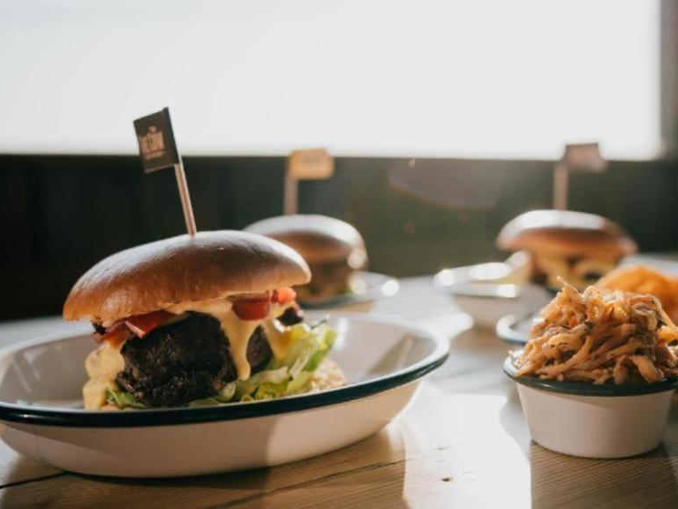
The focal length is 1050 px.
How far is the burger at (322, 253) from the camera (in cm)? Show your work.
Edge pixels: (245, 231), (359, 231)
Actual size ≈ 9.1 cm
Size in pixels = 359 − 245 = 114 px
Depth = focal length × actual size / size in pixels = 1050 × 9.1 / 114 = 83.8 cm
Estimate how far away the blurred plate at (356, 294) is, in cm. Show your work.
Edge pixels: (298, 301), (399, 281)
Actual size ≈ 7.0 cm
Size in pixels = √((399 − 298)² + (301 − 281)²) = 103 px
Depth = focal length × actual size / size in pixels = 1050 × 7.0 / 103 = 71.4 cm
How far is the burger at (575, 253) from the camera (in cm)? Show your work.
Edge pixels: (496, 245), (637, 245)
Actual size ≈ 11.6 cm
Size in pixels = 637 − 496 = 141 px
Depth = focal length × actual size / size in pixels = 1050 × 11.6 / 141 = 86.4 cm
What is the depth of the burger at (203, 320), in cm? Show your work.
Edge pixels: (62, 313), (309, 278)
Actual size ≈ 10.9 cm
Size in pixels = √((309 − 62)² + (313 − 278)²) = 249 px
Depth = focal length × actual size / size in pixels = 1050 × 10.9 / 249 = 46.0 cm
